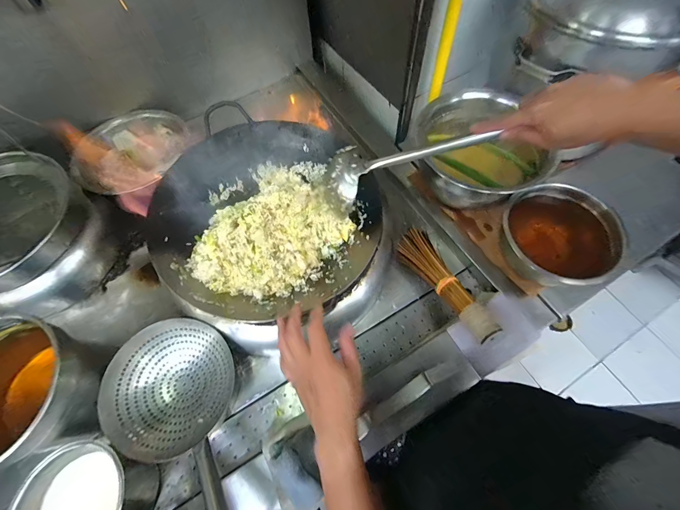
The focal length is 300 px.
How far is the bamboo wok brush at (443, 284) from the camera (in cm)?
63.7
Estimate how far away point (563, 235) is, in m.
0.550
